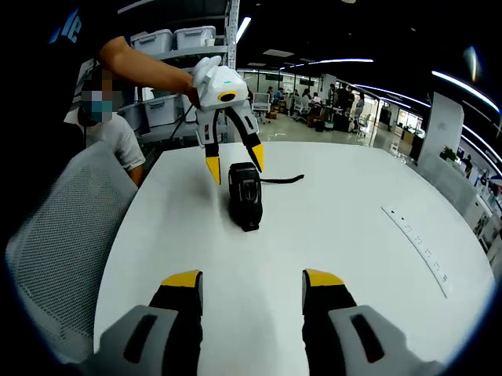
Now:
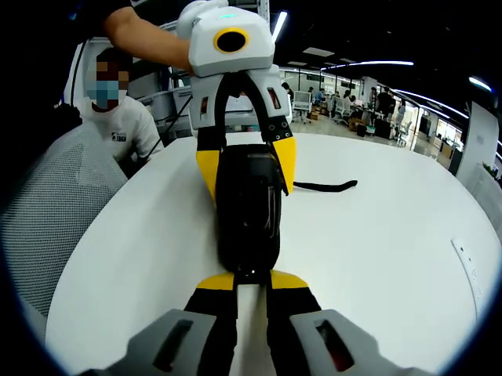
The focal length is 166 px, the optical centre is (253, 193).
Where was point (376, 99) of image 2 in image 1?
[335, 95]
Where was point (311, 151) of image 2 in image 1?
[272, 156]
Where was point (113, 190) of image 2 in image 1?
[129, 198]
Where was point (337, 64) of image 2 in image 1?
[296, 64]
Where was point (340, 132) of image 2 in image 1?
[299, 130]
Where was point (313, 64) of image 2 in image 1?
[272, 64]
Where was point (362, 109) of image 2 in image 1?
[320, 105]
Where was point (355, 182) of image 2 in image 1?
[303, 175]
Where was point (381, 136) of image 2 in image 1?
[340, 130]
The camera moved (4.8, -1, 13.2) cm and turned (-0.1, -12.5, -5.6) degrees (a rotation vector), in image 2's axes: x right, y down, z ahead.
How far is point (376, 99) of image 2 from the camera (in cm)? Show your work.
Match in image 1: (335, 95)
Lens distortion: too large to triangulate
Estimated depth ≈ 324.8 cm
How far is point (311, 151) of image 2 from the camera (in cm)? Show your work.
Match in image 1: (272, 156)
Lens distortion: small
With the camera's turn undone = (272, 156) rotated by (0.1, 12.5, 5.6) degrees = (314, 158)
Parallax in y = 158 − 151 = 7 px, too small to triangulate
Estimated depth ≈ 34.3 cm
